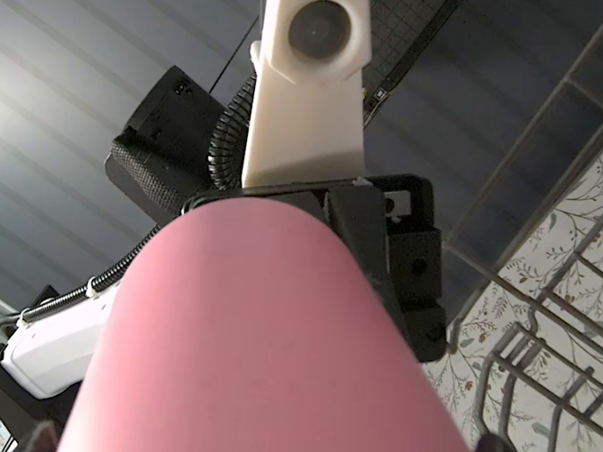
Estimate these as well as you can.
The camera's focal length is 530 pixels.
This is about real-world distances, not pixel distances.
Prompt: Let me check the distance from pixel (304,389) to pixel (334,136).
Response: Approximately 125 mm

Prompt: Camera distance of pixel (53,399)?
Response: Approximately 456 mm

Prompt: What's the spatial distance between pixel (177,118) and pixel (106,214)?
Response: Approximately 550 mm

Prompt: Depth to pixel (304,389), please.
Response: Approximately 86 mm

Prompt: Does pixel (106,214) lie beyond 600 mm of the camera? True or false?
Response: True

Prompt: Estimate the true distance between pixel (256,175) and pixel (95,61).
Response: Approximately 570 mm

